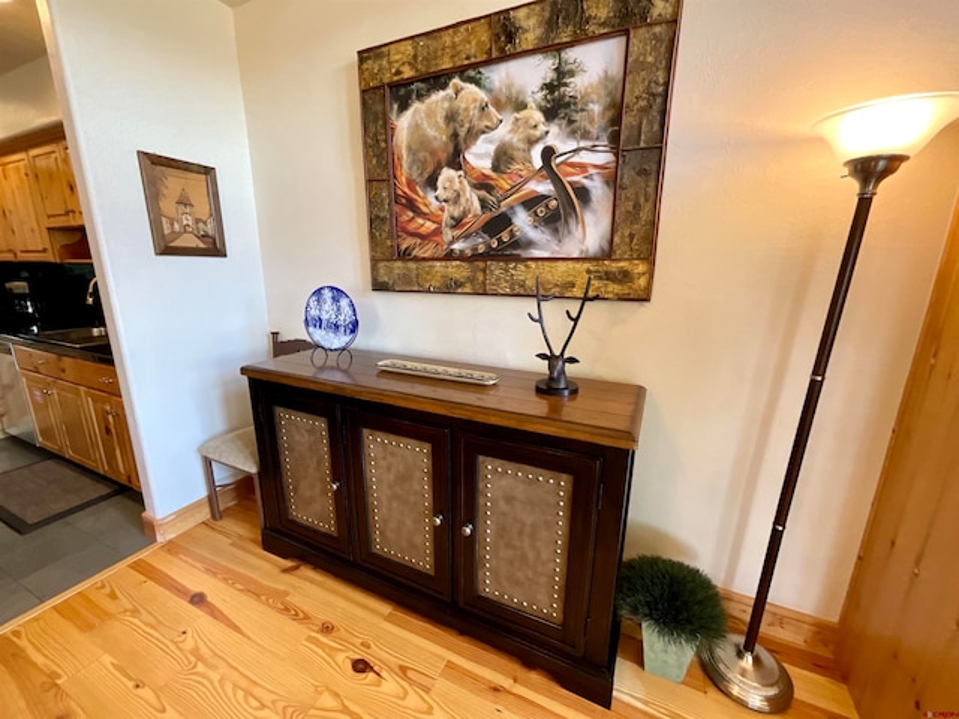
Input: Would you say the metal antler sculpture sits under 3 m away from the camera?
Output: yes
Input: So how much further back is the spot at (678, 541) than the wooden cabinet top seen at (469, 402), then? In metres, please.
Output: 0.3
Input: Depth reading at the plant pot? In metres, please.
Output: 1.5
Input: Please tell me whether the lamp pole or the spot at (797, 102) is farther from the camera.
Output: lamp pole
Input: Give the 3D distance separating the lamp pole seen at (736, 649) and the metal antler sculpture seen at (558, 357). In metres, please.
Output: 1.1
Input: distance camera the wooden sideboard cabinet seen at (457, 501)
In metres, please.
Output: 1.5
